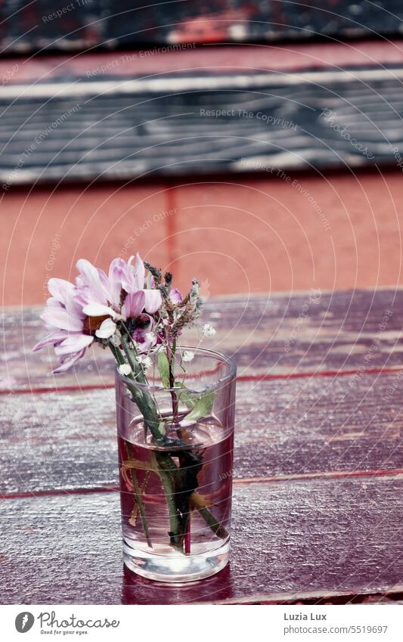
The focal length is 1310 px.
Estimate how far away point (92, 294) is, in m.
0.684
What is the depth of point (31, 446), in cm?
90.4
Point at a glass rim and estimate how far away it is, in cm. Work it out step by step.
Location: (189, 389)
Edges: (121, 380), (236, 365)
Size in the image = sqrt((236 - 121)^2 + (380 - 365)^2) = 116 px
Actual size: about 6.4 cm
Depth = focal length * actual size / size in the image = 1310 * 6.4 / 116 = 72.3 cm
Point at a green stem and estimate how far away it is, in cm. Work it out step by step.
Location: (160, 457)
Edges: (122, 337), (180, 547)
Size in the image = sqrt((180 - 122)^2 + (547 - 337)^2) = 218 px
Actual size: about 11.7 cm
Depth = focal length * actual size / size in the image = 1310 * 11.7 / 218 = 70.3 cm
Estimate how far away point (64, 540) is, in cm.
76.6
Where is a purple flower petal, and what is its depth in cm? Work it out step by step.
Location: (60, 319)
Edges: (42, 312), (82, 327)
Size in the image = sqrt((82 - 42)^2 + (327 - 312)^2) = 43 px
Actual size: about 2.2 cm
Depth = focal length * actual size / size in the image = 1310 * 2.2 / 43 = 67.0 cm
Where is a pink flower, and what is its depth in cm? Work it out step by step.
Location: (98, 308)
Edges: (33, 348), (145, 284)
Size in the image = sqrt((145 - 33)^2 + (348 - 284)^2) = 129 px
Actual size: about 6.7 cm
Depth = focal length * actual size / size in the image = 1310 * 6.7 / 129 = 68.0 cm
